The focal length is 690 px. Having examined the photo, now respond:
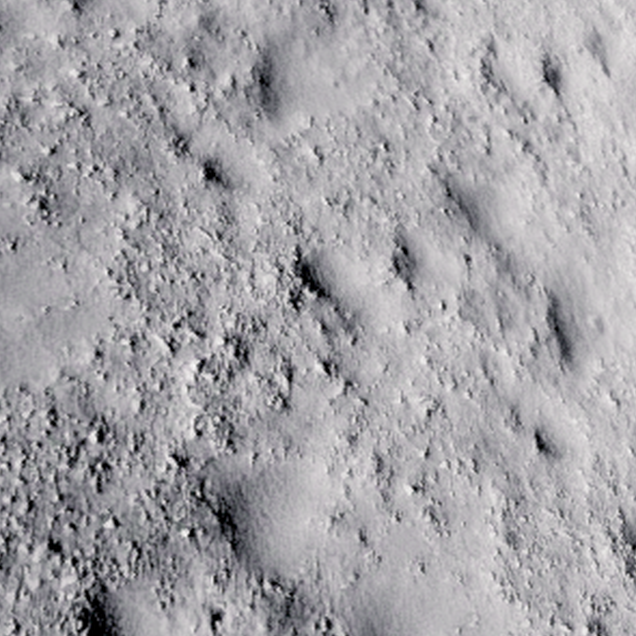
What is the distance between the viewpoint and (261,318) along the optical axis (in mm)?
6278

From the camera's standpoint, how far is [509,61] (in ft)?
29.0

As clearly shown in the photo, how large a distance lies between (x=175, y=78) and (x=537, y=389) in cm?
477

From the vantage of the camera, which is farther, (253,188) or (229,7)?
(229,7)

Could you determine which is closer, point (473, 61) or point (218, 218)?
point (218, 218)

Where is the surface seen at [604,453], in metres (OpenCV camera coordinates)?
(2.99, 1.41, 6.82)

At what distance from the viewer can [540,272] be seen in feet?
24.8

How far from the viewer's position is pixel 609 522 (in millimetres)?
6522

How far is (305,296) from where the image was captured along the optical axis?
21.3 feet

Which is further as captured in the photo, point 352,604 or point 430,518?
point 430,518

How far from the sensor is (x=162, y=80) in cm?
695

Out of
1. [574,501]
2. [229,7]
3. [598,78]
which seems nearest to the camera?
[574,501]

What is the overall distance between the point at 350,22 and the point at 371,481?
541 cm

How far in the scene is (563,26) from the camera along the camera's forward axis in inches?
375

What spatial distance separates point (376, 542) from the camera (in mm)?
5796

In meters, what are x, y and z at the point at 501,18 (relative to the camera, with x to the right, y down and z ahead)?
(2.59, -4.23, 9.17)

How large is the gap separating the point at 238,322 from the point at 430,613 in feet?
9.49

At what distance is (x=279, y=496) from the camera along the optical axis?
572 centimetres

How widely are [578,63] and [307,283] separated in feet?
19.0

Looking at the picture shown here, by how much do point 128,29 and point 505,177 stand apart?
432 cm

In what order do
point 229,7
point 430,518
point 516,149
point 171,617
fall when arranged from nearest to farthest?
point 171,617, point 430,518, point 229,7, point 516,149

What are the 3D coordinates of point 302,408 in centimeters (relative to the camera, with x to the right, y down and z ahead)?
(-7, 76, 606)

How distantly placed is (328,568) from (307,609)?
1.07 ft
